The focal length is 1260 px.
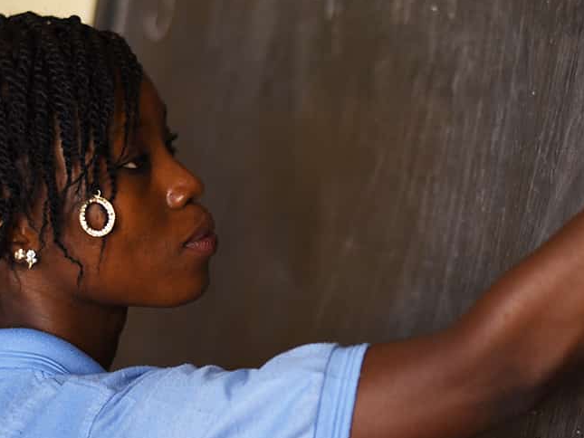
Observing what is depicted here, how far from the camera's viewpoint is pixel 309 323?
137 cm

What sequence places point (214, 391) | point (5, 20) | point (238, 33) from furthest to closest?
point (238, 33) → point (5, 20) → point (214, 391)

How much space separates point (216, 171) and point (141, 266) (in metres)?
0.49

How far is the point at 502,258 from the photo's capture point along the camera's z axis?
114 centimetres

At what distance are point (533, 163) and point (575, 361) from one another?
0.29m

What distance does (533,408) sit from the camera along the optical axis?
1.08 m

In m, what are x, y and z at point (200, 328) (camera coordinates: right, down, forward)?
(-0.11, 0.13, 1.53)

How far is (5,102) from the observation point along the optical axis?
3.28ft

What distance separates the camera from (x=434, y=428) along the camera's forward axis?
850 mm

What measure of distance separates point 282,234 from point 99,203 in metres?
0.41

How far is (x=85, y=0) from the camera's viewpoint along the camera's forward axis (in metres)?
1.91

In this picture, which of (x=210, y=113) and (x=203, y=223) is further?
(x=210, y=113)

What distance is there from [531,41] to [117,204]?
0.40m

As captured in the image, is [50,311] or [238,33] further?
[238,33]

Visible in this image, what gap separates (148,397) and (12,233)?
0.73ft

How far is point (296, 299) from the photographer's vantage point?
1.39 m

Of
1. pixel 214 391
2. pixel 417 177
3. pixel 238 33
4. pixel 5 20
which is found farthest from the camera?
pixel 238 33

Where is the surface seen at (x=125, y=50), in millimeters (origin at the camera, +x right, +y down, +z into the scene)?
(-142, -145, 1081)

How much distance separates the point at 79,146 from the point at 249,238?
1.55ft

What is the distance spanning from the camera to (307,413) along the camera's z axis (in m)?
0.84

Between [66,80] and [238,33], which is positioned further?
[238,33]

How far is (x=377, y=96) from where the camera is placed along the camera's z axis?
1302mm

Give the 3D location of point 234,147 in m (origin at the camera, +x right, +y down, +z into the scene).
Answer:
(-0.07, -0.09, 1.51)
